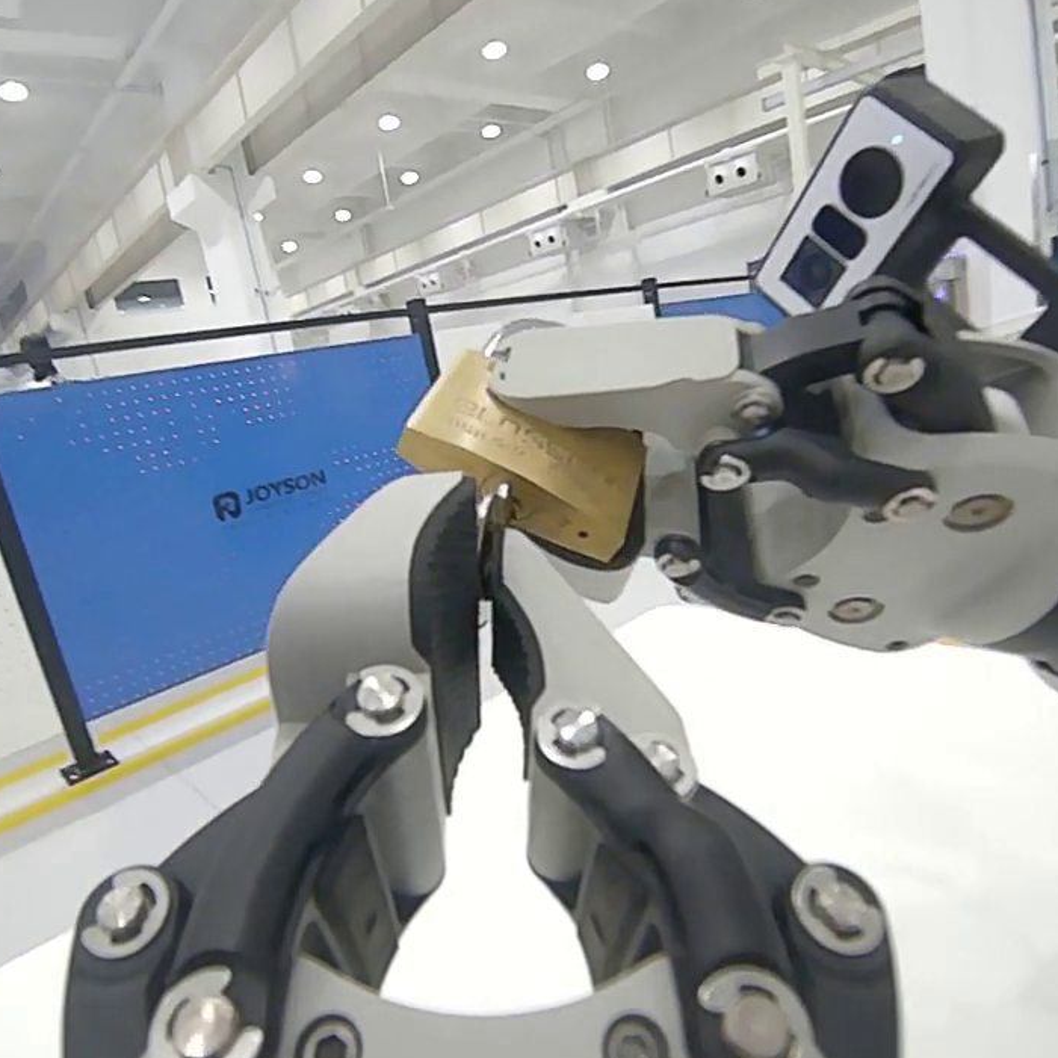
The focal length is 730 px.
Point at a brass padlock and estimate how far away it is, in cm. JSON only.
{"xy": [576, 484], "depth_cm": 14.1}
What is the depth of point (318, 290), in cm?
690.6
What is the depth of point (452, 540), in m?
0.118
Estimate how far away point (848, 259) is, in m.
0.206
